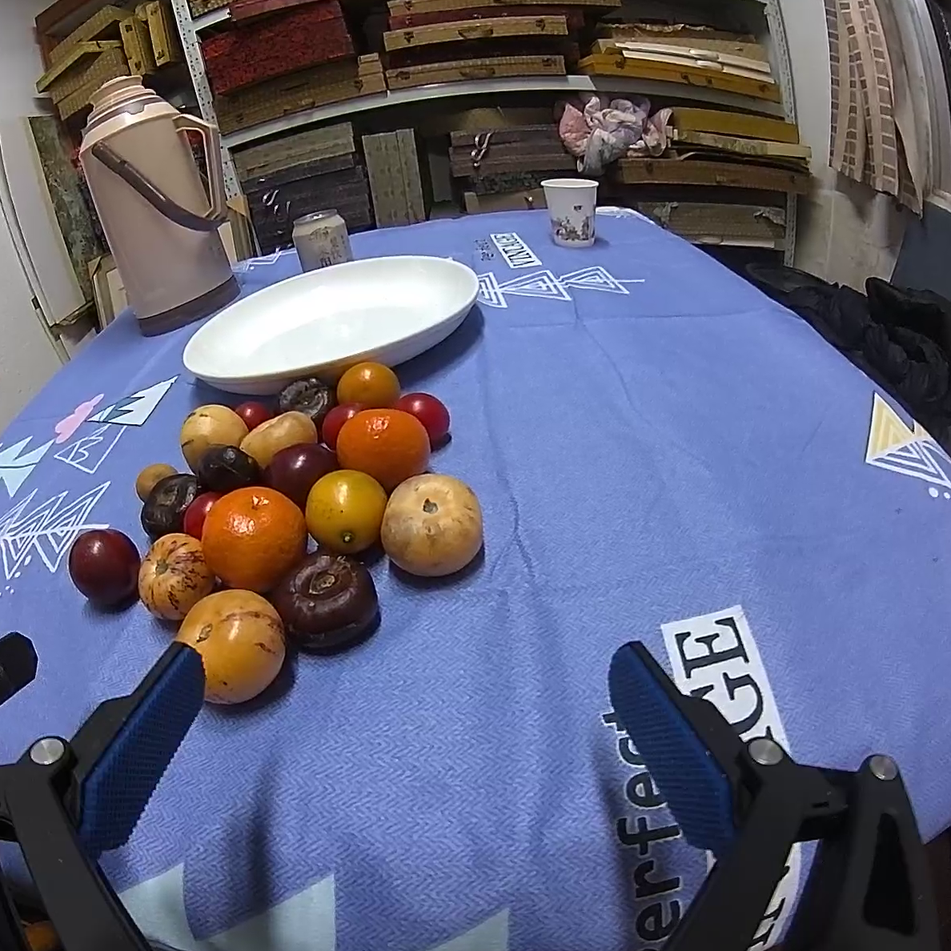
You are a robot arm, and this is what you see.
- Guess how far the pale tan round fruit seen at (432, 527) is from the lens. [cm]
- about 19.2 cm
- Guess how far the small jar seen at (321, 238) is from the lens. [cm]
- about 50.1 cm
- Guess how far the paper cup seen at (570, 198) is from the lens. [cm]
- about 47.9 cm
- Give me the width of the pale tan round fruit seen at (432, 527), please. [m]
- about 0.040 m
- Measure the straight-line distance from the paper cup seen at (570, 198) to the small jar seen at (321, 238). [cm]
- about 30.1 cm
